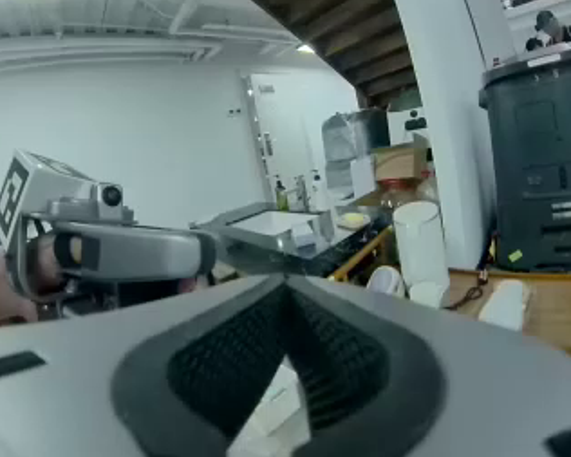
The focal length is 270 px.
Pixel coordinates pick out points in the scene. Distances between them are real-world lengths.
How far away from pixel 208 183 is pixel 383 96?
246.6cm

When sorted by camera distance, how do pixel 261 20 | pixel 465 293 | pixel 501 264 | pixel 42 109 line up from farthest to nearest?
1. pixel 261 20
2. pixel 42 109
3. pixel 501 264
4. pixel 465 293

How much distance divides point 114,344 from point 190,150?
3419mm

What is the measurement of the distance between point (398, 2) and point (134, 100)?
2952mm

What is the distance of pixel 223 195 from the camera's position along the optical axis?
11.378 feet

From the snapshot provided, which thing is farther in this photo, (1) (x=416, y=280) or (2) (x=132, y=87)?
(2) (x=132, y=87)

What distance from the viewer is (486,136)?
140.2cm

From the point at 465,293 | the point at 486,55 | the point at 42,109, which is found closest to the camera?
the point at 465,293

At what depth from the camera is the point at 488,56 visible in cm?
154.4

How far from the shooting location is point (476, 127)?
1245 mm

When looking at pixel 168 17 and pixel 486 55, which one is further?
pixel 168 17

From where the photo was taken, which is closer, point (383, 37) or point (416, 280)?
point (416, 280)

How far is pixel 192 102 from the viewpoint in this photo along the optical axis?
308.0cm

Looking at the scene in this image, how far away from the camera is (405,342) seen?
0.238 ft

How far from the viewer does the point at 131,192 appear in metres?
2.824

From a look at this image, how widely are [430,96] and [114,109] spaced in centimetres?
311.1

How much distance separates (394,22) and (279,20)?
1116 millimetres

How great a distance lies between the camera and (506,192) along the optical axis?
3.269ft

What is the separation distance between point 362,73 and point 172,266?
3.295m

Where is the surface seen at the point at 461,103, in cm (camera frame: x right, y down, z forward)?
(87.0, -55.9, 108.8)

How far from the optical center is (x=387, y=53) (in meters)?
2.312

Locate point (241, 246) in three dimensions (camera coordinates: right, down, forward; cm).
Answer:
(-18.1, 7.7, 114.5)

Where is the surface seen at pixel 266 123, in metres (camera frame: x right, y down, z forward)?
(-0.283, -1.482, 3.701)
